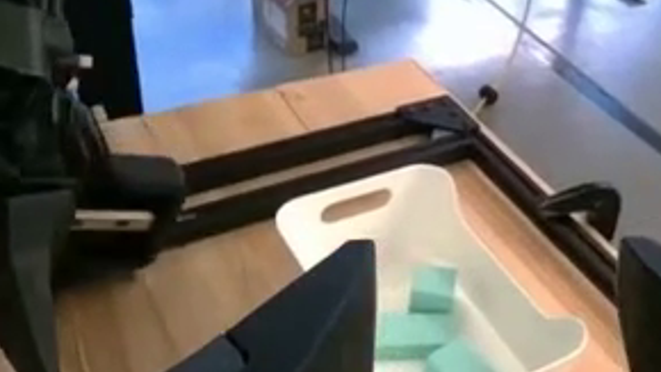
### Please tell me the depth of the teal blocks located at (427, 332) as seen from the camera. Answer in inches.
20.7

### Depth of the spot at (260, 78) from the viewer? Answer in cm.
262.8

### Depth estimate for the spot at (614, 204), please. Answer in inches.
24.9

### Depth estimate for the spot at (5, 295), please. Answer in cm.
30.9

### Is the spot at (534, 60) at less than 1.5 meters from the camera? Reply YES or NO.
NO

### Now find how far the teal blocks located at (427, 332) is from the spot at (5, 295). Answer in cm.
29.8

